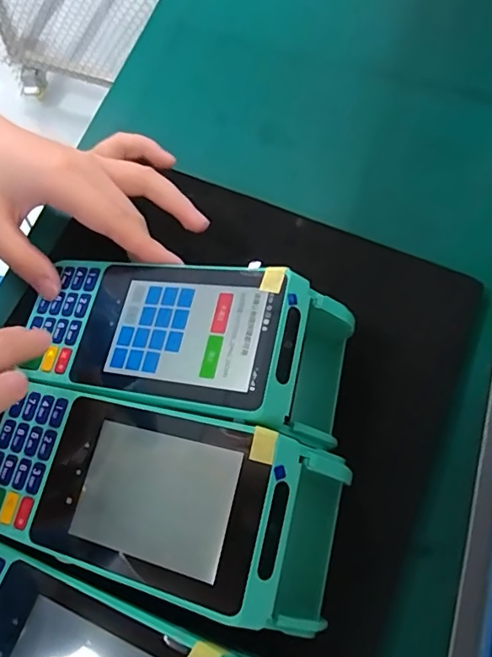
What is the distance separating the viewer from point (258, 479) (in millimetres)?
206

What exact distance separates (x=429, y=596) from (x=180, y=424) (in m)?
0.15

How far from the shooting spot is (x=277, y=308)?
0.24 meters

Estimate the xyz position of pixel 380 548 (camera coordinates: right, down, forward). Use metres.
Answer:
(0.068, 0.114, 0.267)

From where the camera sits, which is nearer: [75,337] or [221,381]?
[221,381]

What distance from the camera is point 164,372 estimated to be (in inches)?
9.33

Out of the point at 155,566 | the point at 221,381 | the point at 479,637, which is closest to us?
the point at 155,566

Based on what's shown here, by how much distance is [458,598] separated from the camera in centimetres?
25.9

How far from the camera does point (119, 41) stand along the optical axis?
1.11 m

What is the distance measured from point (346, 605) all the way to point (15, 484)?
0.17 meters

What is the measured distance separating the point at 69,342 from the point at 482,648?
24.9 centimetres

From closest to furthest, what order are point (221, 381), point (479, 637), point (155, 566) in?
1. point (155, 566)
2. point (221, 381)
3. point (479, 637)

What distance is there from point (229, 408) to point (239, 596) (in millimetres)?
74

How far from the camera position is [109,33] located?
110.1 cm

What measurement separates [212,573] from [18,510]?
96 mm

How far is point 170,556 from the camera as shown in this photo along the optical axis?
203mm

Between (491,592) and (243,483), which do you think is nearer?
(243,483)

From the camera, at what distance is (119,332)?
252mm

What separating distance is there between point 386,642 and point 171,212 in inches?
9.67

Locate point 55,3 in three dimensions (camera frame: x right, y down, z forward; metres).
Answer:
(-0.426, -0.717, 1.091)

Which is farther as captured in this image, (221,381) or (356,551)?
(356,551)

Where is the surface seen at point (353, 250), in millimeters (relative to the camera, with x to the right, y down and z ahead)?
(64, -48, 322)

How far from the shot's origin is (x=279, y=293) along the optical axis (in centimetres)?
24.0
